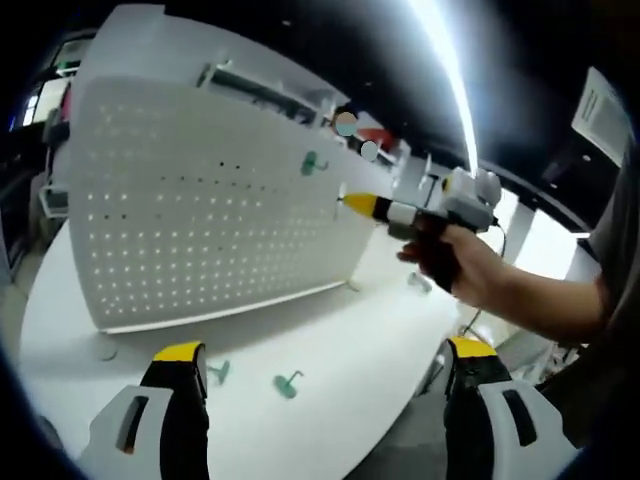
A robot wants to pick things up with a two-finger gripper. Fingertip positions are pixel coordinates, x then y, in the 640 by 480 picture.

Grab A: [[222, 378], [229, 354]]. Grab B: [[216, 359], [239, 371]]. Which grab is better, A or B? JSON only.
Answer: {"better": "B", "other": "slips"}

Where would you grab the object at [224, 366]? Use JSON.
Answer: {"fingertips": [[212, 360], [239, 377]]}

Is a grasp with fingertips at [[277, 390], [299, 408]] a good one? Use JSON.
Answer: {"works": false, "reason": "misses"}

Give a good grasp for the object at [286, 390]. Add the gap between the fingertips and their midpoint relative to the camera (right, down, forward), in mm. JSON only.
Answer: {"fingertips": [[278, 377], [300, 387]], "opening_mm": 39, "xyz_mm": [-53, 220, 285]}

